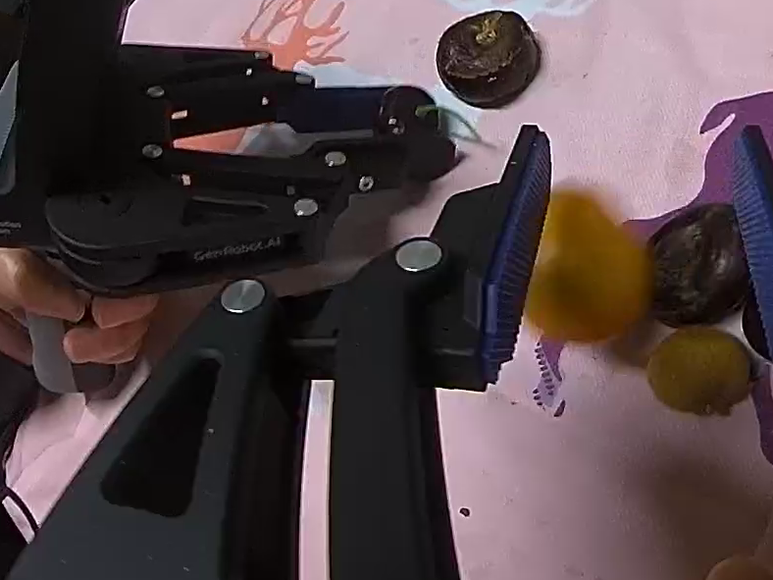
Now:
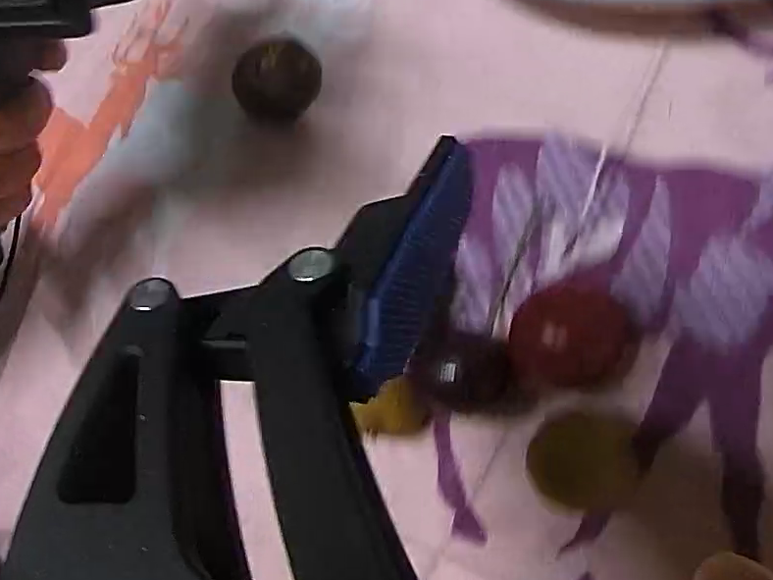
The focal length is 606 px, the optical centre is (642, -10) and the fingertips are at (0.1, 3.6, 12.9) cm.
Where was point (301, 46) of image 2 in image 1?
[522, 21]
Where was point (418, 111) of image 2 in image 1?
[675, 76]
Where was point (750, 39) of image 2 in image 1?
out of view
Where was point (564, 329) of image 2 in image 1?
out of view
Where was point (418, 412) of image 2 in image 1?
[752, 369]
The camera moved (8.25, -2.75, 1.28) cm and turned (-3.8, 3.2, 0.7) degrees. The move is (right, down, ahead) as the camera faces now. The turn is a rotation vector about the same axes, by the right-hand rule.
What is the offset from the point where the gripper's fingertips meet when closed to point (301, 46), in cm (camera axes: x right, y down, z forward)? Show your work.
In image 1: (522, 21)
Lens distortion: too large to triangulate
Estimated depth ≈ 22.8 cm
Right of the camera ≈ -14.5 cm
Down from the camera ≈ 2.4 cm
From the fingertips = (right, down, depth) - fingertips = (-14.5, 2.4, 22.8) - (0.1, 3.6, 12.9) = (-14.6, -1.2, 9.9) cm
Between the fingers? no
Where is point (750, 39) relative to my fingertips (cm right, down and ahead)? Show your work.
In image 1: out of view, so can't triangulate
Estimated depth ≈ 20.6 cm
Right of the camera = (x - centre x) * depth / focal length = (750 - 642) * 20.6 / 606 = 3.7 cm
Down from the camera = (y - centre y) * depth / focal length = (39 - (-10)) * 20.6 / 606 = 1.7 cm
From the fingertips = (right, down, depth) - fingertips = (3.7, 1.7, 20.6) - (0.1, 3.6, 12.9) = (3.6, -1.9, 7.7) cm
Between the fingers? no
